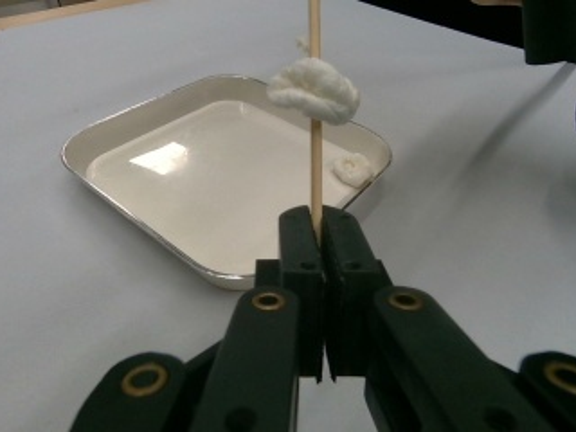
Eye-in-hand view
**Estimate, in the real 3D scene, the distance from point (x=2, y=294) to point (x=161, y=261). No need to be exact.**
7 cm

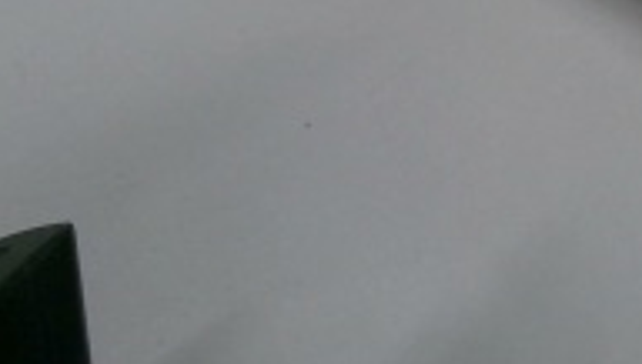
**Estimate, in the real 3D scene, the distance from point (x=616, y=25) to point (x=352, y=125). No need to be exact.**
7 cm

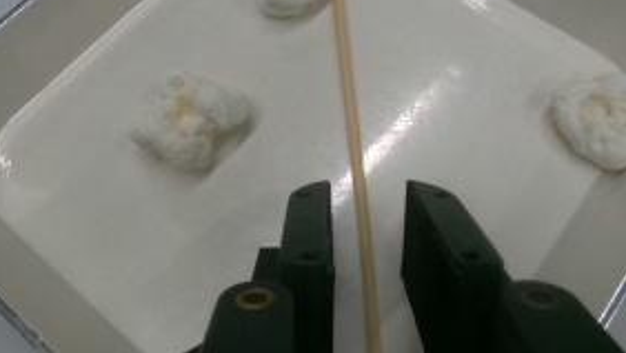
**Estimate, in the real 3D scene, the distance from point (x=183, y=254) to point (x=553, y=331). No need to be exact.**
8 cm

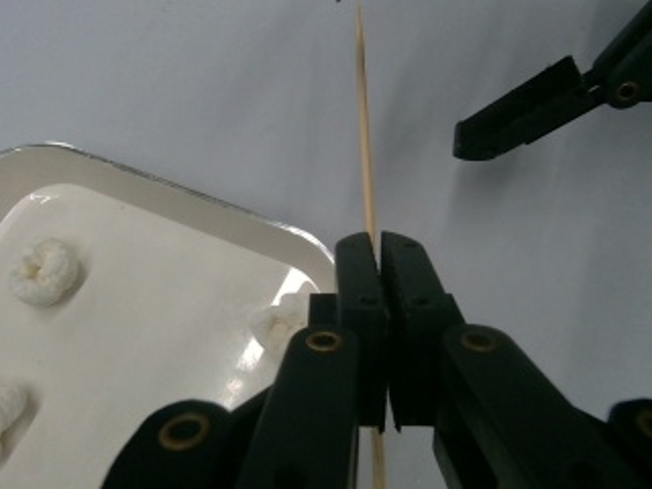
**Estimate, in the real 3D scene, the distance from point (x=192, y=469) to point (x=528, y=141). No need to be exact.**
13 cm

